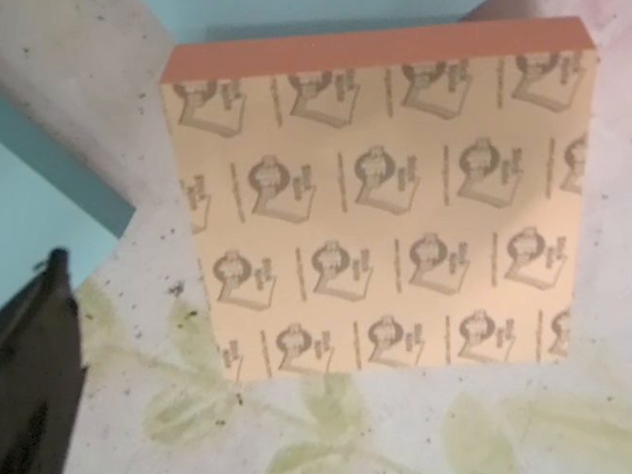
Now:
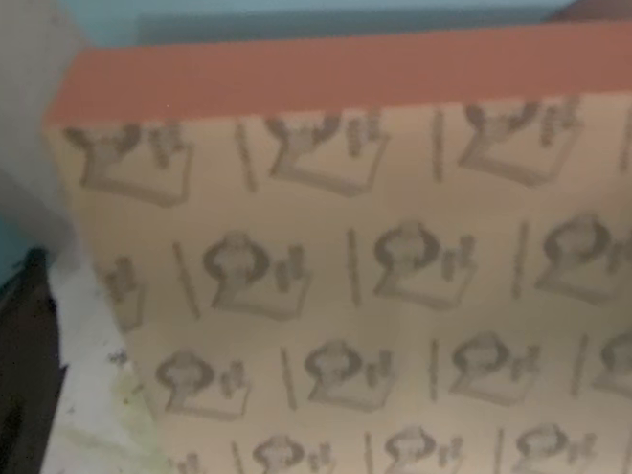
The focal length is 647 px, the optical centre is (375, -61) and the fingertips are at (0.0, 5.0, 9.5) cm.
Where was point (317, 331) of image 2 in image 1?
[319, 233]
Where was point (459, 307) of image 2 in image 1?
[410, 212]
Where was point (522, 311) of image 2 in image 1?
[451, 215]
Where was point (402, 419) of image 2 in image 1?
[379, 309]
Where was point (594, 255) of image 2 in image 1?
[492, 169]
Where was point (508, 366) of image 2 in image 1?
[447, 260]
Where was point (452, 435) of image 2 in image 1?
[414, 322]
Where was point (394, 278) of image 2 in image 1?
[367, 189]
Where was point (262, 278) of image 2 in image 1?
[285, 190]
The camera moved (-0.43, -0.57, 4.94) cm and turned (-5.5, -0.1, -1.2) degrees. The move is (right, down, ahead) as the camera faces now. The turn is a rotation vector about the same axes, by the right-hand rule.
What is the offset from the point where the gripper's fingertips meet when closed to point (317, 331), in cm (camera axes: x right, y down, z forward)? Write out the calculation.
Same point in image 1: (319, 233)
Lens distortion: small
Corrected for the turn = (319, 233) rotated by (5.5, 0.1, 1.2) degrees = (317, 160)
Shift in y = 160 - 331 = -171 px
Pixels from centre = 160 - (-61) = 221 px
Depth = (focal length * move down - pixels from centre * move ahead) / shift = (647 * (-0.57) - 221 * 4.94) / (-171) = (-368.79 - 1091.74) / (-171) = -1460.53 / (-171) = 8.5 cm
Right of the camera: about -0.8 cm
Down from the camera: about 4.9 cm
Offset = (right, down, depth) - fingertips = (-0.8, 4.9, 8.5) - (0.0, 5.0, 9.5) = (-0.8, -0.1, -1.0) cm
Between the fingers? yes
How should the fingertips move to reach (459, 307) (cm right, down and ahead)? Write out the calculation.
Same point in image 1: (410, 212)
Lens distortion: small
Corrected for the turn = (410, 212) rotated by (5.5, 0.1, 1.2) degrees = (405, 142)
Shift in y = 142 - 307 = -165 px
Pixels from centre = 142 - (-61) = 203 px
Depth = (focal length * move down - pixels from centre * move ahead) / shift = (647 * (-0.57) - 203 * 4.94) / (-165) = (-368.79 - 1002.82) / (-165) = -1371.61 / (-165) = 8.3 cm
Right of the camera: about 1.1 cm
Down from the camera: about 4.4 cm
Offset = (right, down, depth) - fingertips = (1.1, 4.4, 8.3) - (0.0, 5.0, 9.5) = (1.1, -0.6, -1.2) cm
Between the fingers? maybe
